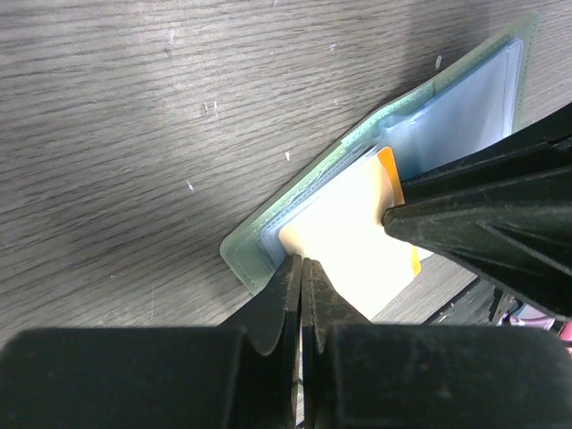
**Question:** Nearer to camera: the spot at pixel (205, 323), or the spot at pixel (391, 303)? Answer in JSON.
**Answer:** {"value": "spot at pixel (205, 323)"}

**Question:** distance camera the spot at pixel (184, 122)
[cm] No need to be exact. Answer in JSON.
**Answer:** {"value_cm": 10}

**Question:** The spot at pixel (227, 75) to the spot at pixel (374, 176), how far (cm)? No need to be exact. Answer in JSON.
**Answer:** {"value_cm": 7}

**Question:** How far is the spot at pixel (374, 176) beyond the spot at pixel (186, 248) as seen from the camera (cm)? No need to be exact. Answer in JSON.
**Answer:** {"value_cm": 3}

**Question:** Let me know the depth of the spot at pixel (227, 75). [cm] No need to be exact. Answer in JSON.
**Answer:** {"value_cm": 11}

